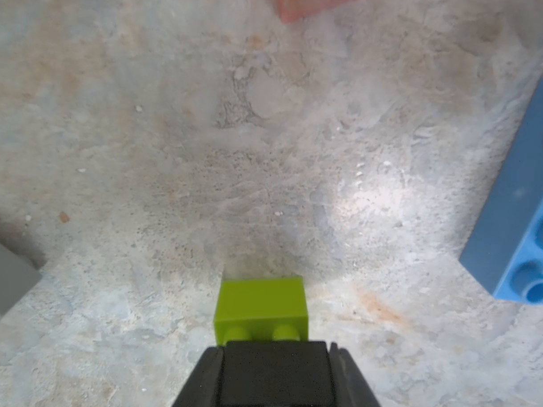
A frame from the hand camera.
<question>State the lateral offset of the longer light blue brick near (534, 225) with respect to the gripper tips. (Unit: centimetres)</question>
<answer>Right: 7.1 cm.</answer>
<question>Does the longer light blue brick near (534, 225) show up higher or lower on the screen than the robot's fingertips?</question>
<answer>Higher.</answer>
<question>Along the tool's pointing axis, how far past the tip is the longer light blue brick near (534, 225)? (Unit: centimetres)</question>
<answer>0.8 cm.</answer>
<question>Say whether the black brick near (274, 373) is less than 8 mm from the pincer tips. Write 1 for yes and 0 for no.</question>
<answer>0</answer>
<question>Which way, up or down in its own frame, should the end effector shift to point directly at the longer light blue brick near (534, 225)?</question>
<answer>Up.</answer>
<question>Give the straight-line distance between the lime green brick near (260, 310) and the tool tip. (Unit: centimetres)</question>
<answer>1.6 cm.</answer>
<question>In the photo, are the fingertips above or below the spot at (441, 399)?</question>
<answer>Above.</answer>
